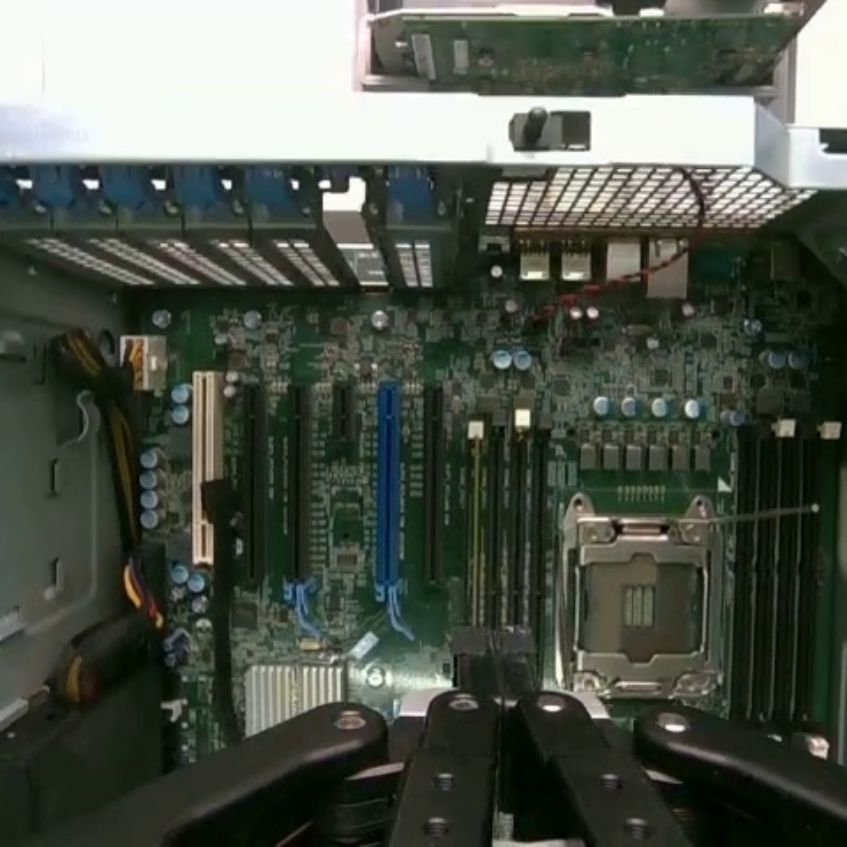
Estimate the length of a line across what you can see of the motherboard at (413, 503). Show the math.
True size ≈ 31.2 cm
Opposite edges: (141, 522), (823, 475)
Apparent size = sqrt((823 - 141)^2 + (522 - 475)^2) = 684 px
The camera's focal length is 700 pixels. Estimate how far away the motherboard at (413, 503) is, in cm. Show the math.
Distance from the camera = focal length * true size / apparent size = 700 * 31.2 / 684 = 31.9 cm
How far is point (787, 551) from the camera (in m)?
0.32
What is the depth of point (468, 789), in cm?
8.1
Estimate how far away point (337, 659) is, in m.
0.32
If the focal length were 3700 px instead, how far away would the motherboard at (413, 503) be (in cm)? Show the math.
Distance from the camera = focal length * true size / apparent size = 3700 * 31.2 / 684 = 168.8 cm
